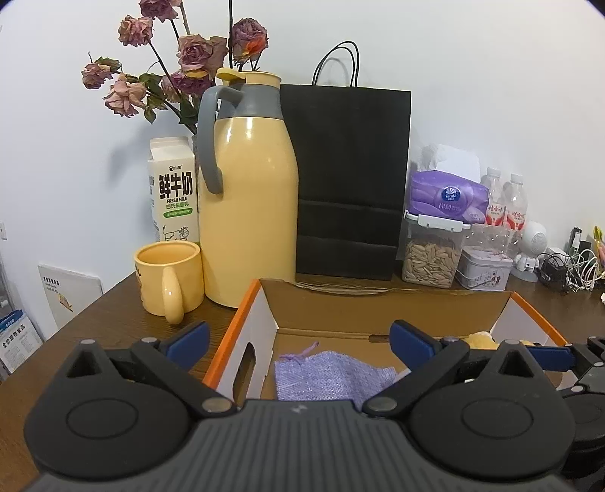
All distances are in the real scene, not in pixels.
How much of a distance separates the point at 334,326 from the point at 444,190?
27.6 centimetres

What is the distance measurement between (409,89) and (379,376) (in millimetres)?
518

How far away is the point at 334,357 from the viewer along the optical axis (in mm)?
216

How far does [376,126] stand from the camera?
0.407 meters

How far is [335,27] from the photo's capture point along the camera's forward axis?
1.438 ft

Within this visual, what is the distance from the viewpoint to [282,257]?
0.380 m

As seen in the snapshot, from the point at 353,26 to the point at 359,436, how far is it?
0.636 meters

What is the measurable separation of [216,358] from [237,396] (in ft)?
0.120

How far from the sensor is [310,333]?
323mm

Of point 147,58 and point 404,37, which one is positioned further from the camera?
point 147,58

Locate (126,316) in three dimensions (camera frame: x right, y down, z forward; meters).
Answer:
(-0.240, 0.088, 0.328)

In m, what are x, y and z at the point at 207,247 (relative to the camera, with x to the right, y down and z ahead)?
(-0.124, -0.007, 0.361)

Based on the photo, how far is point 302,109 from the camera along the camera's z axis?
16.73 inches

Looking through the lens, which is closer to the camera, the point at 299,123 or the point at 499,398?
the point at 499,398

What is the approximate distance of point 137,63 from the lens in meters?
0.502

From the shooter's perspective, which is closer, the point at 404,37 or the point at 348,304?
the point at 348,304

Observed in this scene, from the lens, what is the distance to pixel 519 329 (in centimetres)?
25.6

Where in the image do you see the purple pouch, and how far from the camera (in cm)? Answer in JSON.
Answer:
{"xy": [333, 375], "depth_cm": 20.1}
